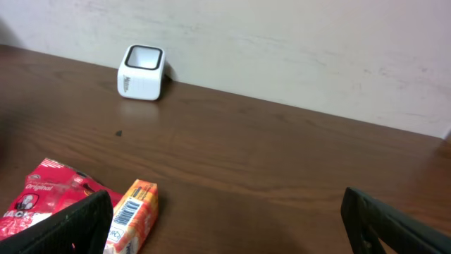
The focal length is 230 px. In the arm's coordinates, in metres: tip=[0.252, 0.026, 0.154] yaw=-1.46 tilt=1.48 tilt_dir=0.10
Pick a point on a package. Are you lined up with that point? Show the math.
Package: pixel (137, 207)
Spot straight below the gripper: below the image
Error right in the image ≈ -0.066 m
Error up in the image ≈ 0.083 m
Image right, in the arm's axes = (cos(yaw), sin(yaw)) = (cos(-1.46), sin(-1.46)) = (0.111, -0.994)
Image up, in the arm's axes = (-sin(yaw), cos(yaw)) = (0.994, 0.111)
Move = error right × image right + error up × image up = -0.066 × (0.111, -0.994) + 0.083 × (0.994, 0.111) = (0.075, 0.075) m
Goal = tip + move = (0.252, 0.026) + (0.075, 0.075) = (0.327, 0.101) m
Length of the move = √(0.075² + 0.075²) = 0.106 m
Lined up (within 0.02 m)? 0.106 ≥ 0.02, so no
